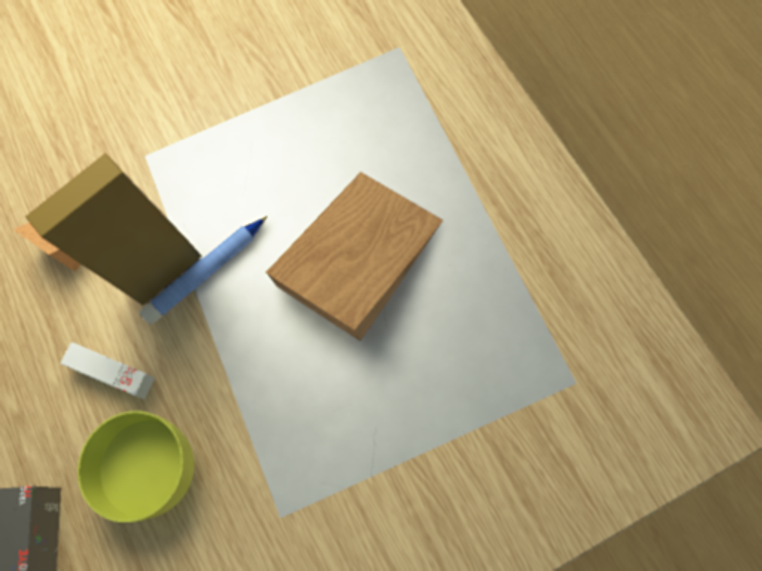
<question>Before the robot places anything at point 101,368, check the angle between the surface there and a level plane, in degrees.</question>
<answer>approximately 0 degrees</answer>
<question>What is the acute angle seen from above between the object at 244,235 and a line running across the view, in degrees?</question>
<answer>approximately 42 degrees</answer>
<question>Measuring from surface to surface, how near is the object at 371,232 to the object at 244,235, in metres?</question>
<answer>approximately 0.043 metres</answer>
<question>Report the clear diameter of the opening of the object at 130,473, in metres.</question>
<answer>approximately 0.087 metres</answer>
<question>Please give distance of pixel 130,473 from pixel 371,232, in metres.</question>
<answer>approximately 0.301 metres</answer>
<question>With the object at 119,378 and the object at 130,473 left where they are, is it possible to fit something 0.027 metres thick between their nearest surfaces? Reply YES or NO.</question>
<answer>NO</answer>
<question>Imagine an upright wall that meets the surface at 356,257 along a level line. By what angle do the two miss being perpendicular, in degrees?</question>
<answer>approximately 18 degrees</answer>
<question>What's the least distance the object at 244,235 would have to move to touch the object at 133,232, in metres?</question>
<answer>approximately 0.006 metres</answer>
